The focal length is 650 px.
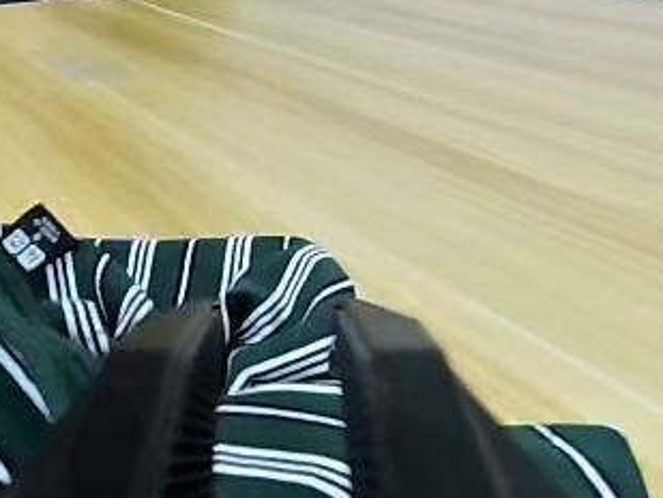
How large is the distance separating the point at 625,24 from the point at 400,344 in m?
0.69

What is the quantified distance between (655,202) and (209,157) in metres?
0.24

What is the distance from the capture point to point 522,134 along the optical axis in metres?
0.43

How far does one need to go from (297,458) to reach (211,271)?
8.9cm

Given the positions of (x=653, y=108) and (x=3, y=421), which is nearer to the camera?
(x=3, y=421)

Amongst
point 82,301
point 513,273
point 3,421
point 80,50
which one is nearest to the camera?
point 3,421

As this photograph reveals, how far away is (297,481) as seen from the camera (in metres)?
0.14

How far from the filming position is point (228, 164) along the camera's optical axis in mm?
381

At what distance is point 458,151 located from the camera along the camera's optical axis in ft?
1.32

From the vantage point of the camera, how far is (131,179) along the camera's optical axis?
36.1 cm

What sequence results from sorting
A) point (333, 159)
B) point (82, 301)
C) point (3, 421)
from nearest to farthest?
point (3, 421), point (82, 301), point (333, 159)

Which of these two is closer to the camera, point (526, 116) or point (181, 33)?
point (526, 116)

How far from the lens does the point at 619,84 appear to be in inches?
20.21

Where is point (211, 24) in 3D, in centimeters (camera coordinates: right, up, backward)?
(-13.1, 24.3, -70.0)

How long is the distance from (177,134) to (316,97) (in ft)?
0.40

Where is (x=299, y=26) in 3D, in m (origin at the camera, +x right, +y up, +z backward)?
(-0.035, 0.234, -0.687)

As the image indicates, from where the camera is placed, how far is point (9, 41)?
0.62 m

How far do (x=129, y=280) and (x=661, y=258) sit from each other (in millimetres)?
226

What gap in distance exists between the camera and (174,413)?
6.9cm

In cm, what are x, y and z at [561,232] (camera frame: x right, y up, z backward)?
(10.8, 0.7, -31.7)

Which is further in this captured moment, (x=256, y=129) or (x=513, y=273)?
(x=256, y=129)

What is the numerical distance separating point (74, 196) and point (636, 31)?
1.827ft

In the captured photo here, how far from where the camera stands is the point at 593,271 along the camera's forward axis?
287mm
